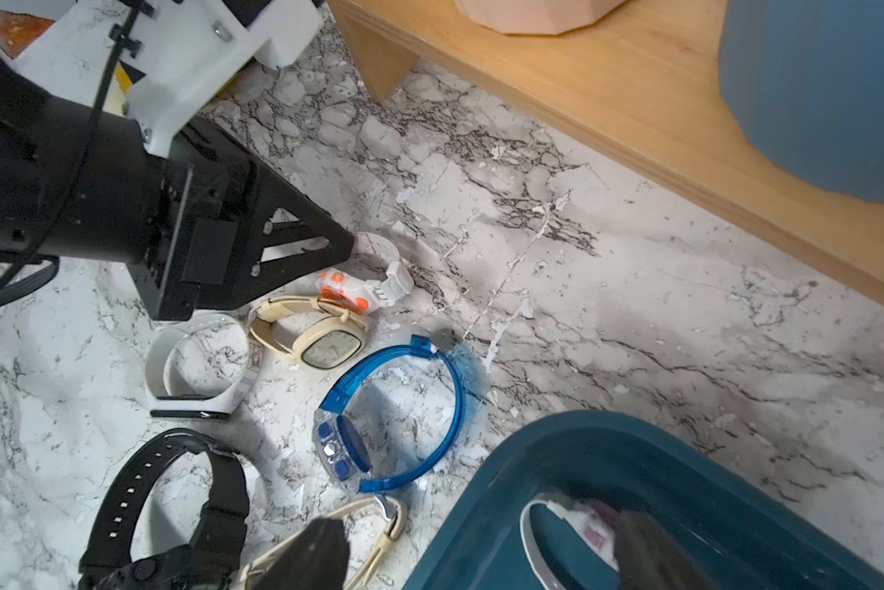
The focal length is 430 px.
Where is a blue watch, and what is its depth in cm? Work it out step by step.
Pixel: (343, 455)
Edge pixels: (322, 463), (458, 373)
Size in pixels = √((458 − 322)² + (463 − 373)²) = 163 px
Actual size ≈ 8.0 cm
Distance from the camera = focal length × actual size / size in pixels = 430 × 8.0 / 163 = 21.1 cm
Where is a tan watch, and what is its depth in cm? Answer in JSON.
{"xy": [334, 339], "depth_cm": 24.0}
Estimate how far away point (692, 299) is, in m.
0.23
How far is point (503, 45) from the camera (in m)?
0.20
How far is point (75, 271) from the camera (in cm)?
30.7
